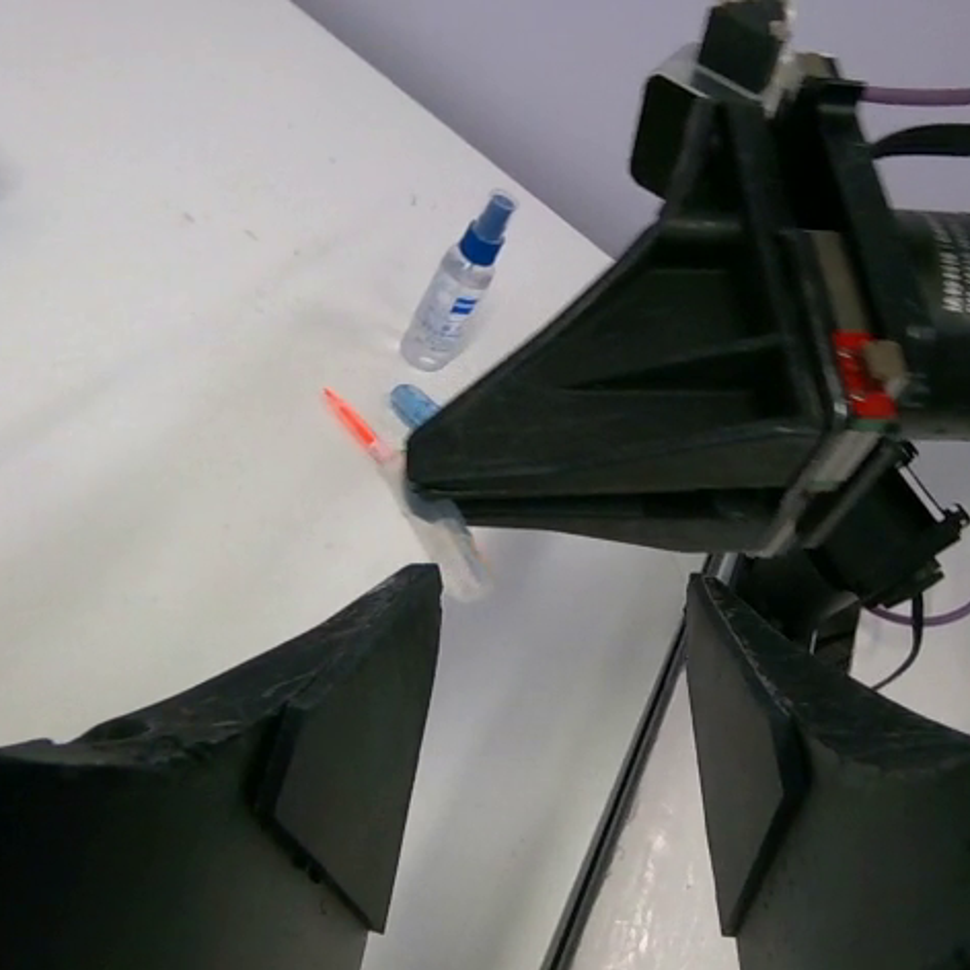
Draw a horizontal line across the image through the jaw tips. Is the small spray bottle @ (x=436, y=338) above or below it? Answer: The small spray bottle @ (x=436, y=338) appears above the jaw tips in the image.
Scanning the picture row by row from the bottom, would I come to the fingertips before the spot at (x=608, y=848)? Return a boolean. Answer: False.
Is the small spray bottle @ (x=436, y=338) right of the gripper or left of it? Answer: Left for the small spray bottle @ (x=436, y=338).
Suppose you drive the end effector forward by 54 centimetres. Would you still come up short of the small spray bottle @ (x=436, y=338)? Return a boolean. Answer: false
